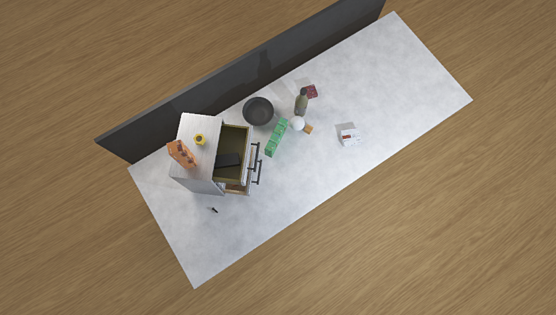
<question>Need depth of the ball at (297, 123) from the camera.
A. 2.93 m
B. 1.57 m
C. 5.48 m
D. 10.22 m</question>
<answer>B</answer>
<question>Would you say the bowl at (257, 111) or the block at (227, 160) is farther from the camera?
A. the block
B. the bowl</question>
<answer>B</answer>
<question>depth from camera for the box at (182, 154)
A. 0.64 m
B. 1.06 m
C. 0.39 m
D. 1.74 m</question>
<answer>B</answer>
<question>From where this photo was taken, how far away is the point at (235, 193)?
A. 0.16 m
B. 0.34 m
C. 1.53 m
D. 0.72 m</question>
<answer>C</answer>
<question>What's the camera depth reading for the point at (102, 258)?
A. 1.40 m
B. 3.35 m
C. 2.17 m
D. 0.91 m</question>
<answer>C</answer>
